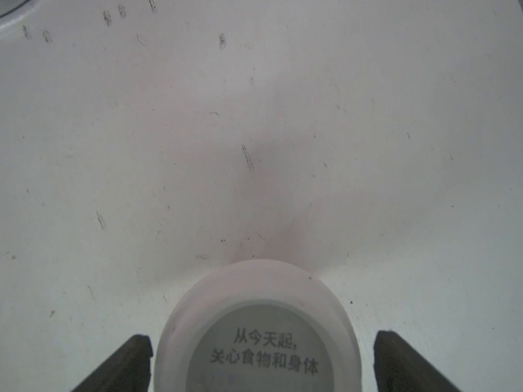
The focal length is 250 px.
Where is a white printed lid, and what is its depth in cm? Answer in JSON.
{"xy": [294, 369], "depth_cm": 8.4}
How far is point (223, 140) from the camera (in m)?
0.17
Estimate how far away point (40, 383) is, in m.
0.14
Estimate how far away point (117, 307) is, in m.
0.15
